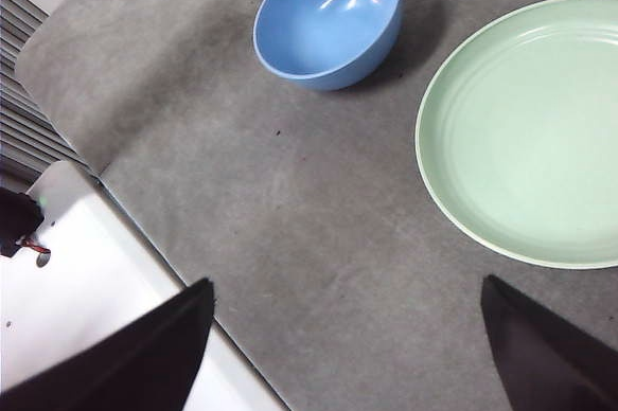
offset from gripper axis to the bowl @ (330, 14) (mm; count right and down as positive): [-17, -52]
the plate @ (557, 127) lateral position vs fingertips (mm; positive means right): 146
